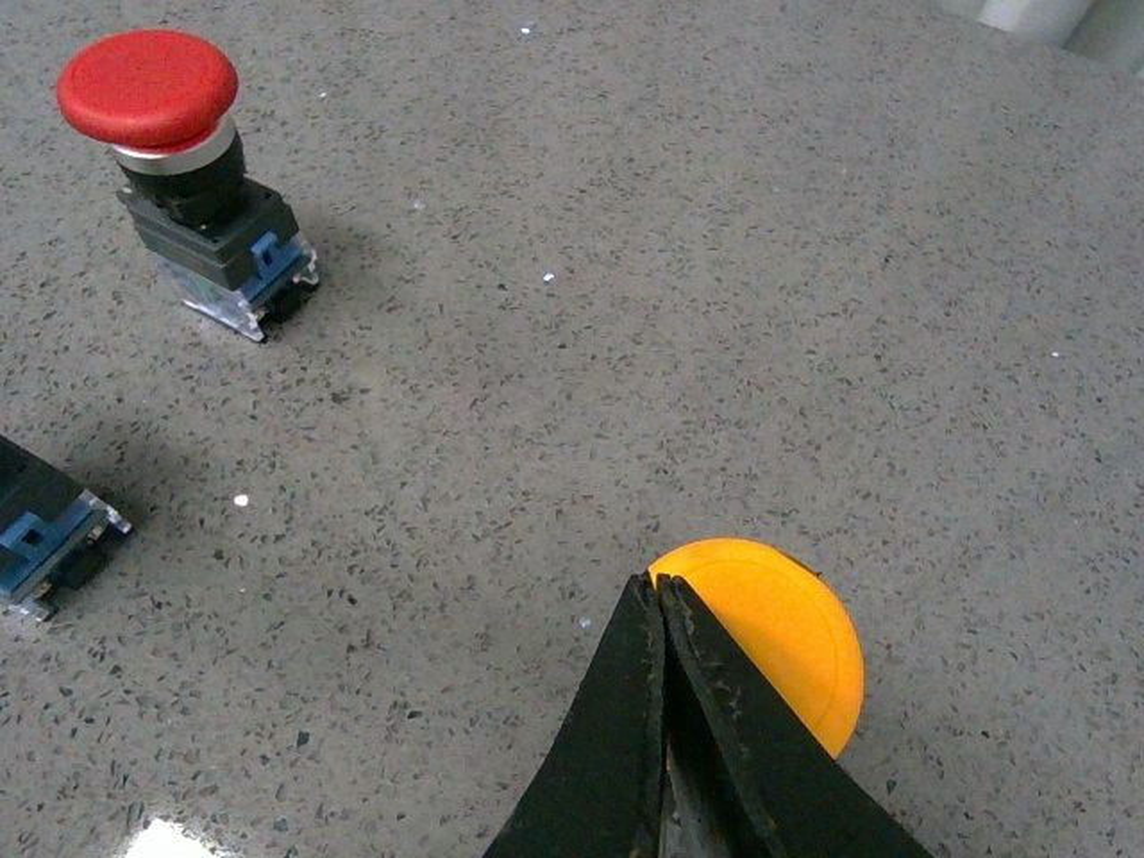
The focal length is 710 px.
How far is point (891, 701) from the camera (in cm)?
18.3
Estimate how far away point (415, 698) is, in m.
0.175
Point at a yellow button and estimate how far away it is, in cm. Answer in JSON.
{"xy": [769, 599], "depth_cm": 11.0}
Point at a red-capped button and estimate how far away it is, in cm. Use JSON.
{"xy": [145, 88], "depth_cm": 15.9}
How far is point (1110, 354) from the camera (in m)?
0.248
